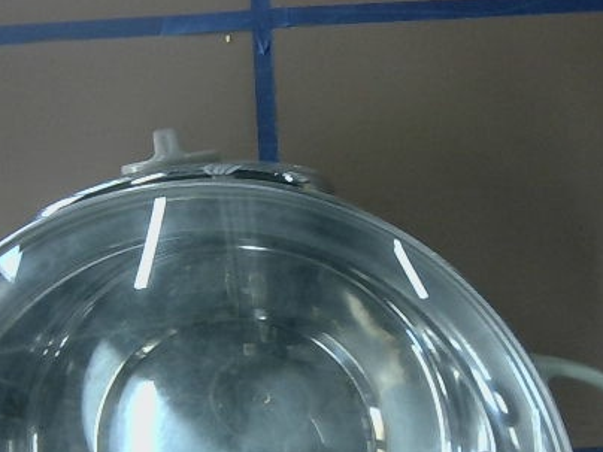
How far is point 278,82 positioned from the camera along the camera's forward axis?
360mm

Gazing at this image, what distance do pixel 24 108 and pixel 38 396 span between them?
0.15 meters

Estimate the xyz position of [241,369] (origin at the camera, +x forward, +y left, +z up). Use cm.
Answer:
(30.8, 2.7, -6.5)

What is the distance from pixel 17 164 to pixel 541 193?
272 mm

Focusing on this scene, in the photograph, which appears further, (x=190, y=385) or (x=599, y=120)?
(x=599, y=120)

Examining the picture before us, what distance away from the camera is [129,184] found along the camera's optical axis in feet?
0.79

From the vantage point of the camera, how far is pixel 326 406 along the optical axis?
1.007ft

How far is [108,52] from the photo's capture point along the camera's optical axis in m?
0.36

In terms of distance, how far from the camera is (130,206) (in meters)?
0.24

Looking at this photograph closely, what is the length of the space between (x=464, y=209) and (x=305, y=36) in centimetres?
12.1

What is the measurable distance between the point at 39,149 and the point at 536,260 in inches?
10.41

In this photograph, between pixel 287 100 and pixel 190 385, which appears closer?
pixel 190 385

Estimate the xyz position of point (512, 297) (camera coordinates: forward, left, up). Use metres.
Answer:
(0.357, -0.111, -0.038)

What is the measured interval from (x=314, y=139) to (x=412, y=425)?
6.08 inches

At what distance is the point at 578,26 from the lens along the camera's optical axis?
0.36 meters

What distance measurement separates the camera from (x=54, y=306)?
0.883ft

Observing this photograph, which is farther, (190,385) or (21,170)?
(21,170)

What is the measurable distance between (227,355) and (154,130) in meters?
0.13

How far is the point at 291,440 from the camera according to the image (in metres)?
0.31

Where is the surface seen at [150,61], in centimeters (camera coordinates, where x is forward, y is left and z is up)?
(36.2, 7.8, 8.4)

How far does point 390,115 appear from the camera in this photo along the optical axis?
0.36m
